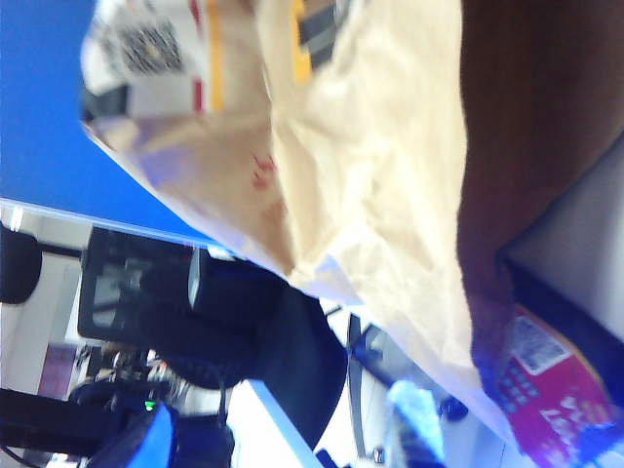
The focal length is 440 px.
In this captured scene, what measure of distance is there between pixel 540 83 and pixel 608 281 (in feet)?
0.297

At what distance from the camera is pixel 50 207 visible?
613 millimetres

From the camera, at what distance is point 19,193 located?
1.982ft

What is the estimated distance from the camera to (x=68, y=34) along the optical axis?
2.039ft

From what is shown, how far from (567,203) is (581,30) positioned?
0.241ft

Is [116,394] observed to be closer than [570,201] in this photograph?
No

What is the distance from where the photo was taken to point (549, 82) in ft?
0.640

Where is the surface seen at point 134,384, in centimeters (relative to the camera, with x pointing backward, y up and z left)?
(-47.8, -16.3, 19.7)

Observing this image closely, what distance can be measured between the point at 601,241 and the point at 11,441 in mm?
485

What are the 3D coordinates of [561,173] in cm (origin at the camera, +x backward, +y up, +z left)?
(-18.6, 2.5, -10.2)

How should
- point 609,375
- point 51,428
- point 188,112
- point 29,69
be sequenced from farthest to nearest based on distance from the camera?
point 29,69 > point 51,428 > point 188,112 > point 609,375

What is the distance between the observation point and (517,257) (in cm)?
20.1

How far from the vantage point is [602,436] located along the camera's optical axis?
14.7cm

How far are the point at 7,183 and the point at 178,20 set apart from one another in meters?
0.497

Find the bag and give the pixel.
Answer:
[380, 167]

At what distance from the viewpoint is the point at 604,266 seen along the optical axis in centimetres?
16.4

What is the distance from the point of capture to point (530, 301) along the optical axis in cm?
18.8

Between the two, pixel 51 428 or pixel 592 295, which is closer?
pixel 592 295
